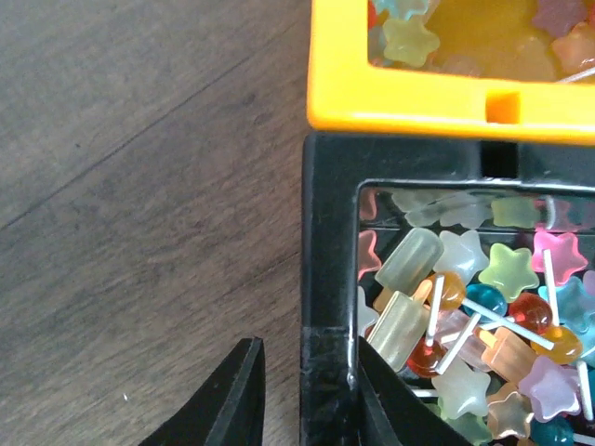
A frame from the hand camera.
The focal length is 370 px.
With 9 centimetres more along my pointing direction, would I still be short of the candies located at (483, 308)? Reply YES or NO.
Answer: NO
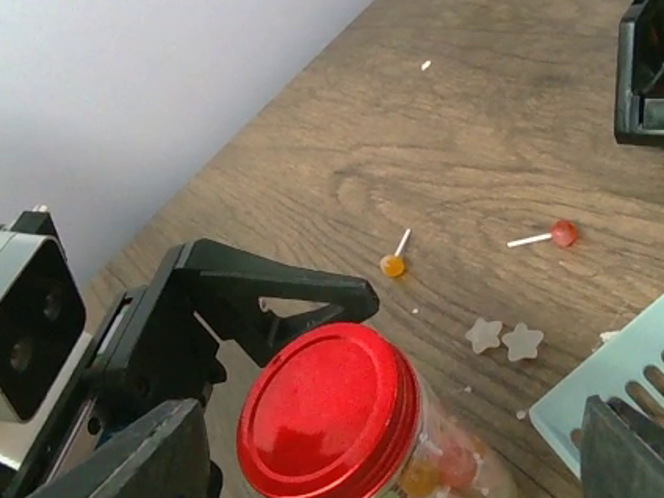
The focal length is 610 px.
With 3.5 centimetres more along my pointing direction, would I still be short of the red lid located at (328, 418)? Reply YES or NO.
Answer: YES
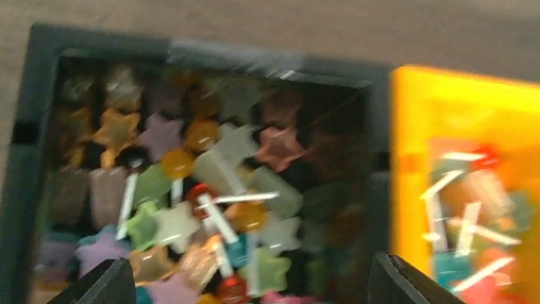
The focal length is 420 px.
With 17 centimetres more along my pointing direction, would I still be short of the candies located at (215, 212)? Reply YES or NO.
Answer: NO
